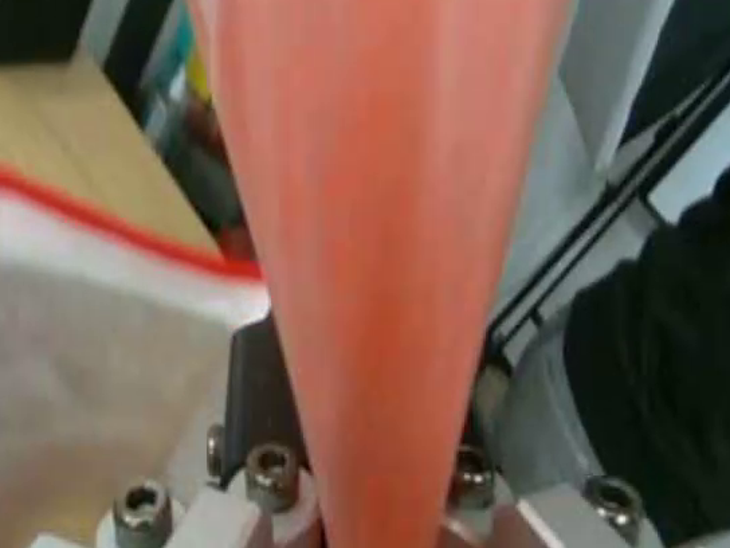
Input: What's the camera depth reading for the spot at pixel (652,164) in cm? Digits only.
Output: 229.8
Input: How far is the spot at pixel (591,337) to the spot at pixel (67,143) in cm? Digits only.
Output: 58.0
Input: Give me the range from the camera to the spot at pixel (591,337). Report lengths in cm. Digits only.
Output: 74.5
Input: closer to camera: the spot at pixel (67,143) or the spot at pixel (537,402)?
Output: spot at pixel (67,143)
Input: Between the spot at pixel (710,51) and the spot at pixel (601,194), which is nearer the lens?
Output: spot at pixel (710,51)
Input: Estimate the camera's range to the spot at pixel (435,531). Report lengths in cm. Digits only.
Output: 9.0
